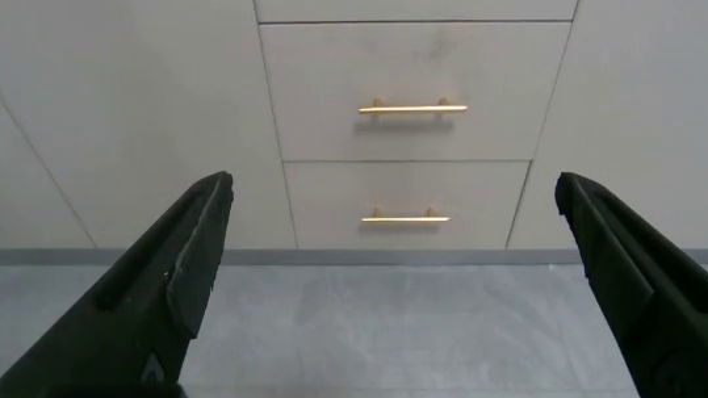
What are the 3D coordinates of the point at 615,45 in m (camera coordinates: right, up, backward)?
(0.342, 0.201, -0.544)

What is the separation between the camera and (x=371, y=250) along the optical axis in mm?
865

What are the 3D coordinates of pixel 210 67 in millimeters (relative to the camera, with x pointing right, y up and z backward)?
(-195, 180, -586)

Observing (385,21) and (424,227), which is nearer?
(385,21)

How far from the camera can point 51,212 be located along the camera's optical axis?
0.81m

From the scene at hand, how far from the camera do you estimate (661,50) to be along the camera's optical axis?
54.8cm

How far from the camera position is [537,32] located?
535 millimetres

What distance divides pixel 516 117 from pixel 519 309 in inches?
14.62

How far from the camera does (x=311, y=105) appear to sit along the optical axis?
62.5 cm

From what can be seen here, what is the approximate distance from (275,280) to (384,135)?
369 millimetres

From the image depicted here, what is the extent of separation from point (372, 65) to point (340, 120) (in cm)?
10.2

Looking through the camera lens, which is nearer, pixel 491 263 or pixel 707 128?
pixel 707 128

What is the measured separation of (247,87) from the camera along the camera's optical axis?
0.61 meters

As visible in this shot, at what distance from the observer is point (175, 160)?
0.71 meters

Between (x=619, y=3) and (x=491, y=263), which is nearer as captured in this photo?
(x=619, y=3)

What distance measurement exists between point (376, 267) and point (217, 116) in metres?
0.41

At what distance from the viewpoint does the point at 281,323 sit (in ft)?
2.61

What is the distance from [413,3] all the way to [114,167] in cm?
55.1

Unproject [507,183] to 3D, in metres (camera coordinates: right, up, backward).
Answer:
(0.262, 0.027, -0.722)

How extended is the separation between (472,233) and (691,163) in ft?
1.24

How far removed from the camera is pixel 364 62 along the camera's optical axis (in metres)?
0.57
